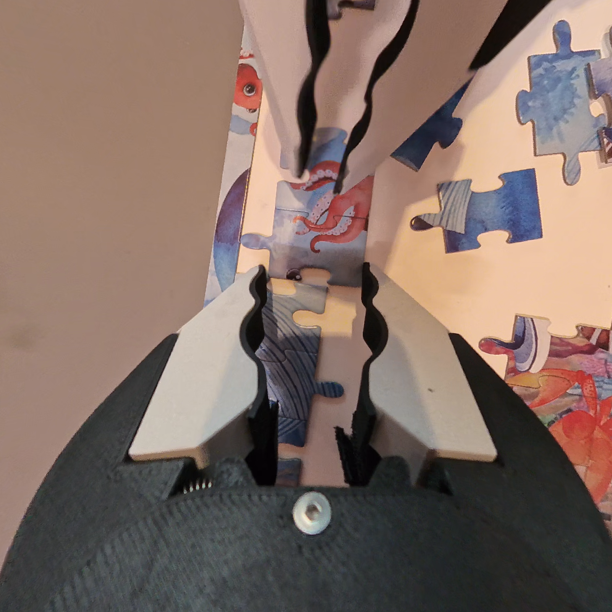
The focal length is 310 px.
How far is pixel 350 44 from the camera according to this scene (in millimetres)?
147

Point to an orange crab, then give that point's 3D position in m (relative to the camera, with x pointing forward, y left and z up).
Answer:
(591, 421), at (0.149, -0.143, -0.057)

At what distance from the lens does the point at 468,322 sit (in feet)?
0.495

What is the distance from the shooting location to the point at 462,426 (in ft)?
0.216

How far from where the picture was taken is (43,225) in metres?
0.161

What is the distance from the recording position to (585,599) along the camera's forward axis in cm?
4.3

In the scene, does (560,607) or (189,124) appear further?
(189,124)

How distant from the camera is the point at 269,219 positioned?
154 millimetres

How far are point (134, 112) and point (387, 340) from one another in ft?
0.546

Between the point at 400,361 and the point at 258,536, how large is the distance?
52 millimetres

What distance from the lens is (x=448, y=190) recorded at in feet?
0.480

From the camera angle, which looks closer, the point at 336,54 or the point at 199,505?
the point at 199,505

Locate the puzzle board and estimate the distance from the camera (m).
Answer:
[462,290], 0.150 m

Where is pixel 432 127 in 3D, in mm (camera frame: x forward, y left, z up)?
(147, -63, 88)

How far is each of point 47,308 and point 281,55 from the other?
0.163 metres

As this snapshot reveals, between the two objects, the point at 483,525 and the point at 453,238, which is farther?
the point at 453,238

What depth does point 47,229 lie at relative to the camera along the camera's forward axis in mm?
161

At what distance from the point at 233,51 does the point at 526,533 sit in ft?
0.670

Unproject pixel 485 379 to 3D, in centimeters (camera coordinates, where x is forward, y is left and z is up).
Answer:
(7.6, -4.6, -1.8)
